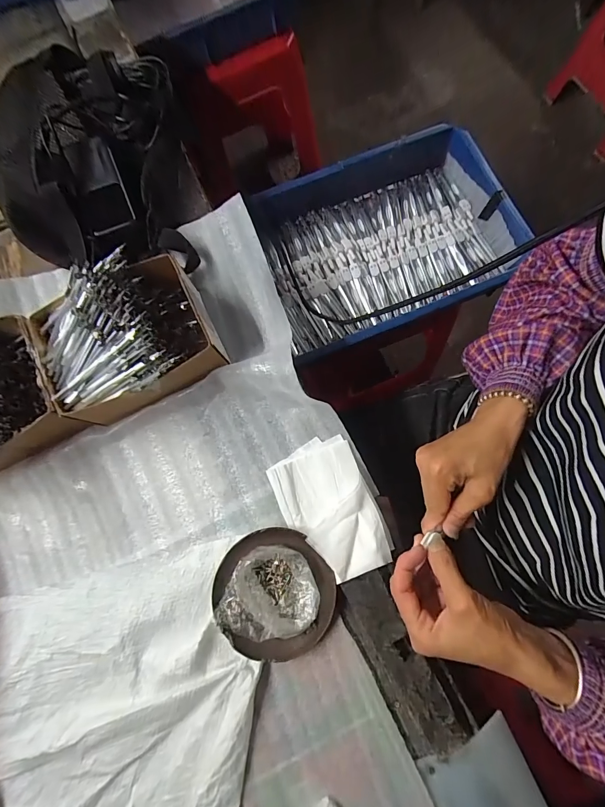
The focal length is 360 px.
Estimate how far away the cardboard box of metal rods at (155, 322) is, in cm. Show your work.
Edges: (48, 379), (203, 304)
Actual size ≈ 17.8 cm
Size in the image = √((203 - 48)² + (379 - 304)²) = 172 px
Distance = focal length × actual size / size in the image = 360 × 17.8 / 172 = 37.3 cm
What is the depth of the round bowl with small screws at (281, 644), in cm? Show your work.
Edges: (274, 527), (274, 662)
Actual size ≈ 12.9 cm
Size in the image = 662 - 527 = 135 px
Distance = focal length × actual size / size in the image = 360 × 12.9 / 135 = 34.4 cm
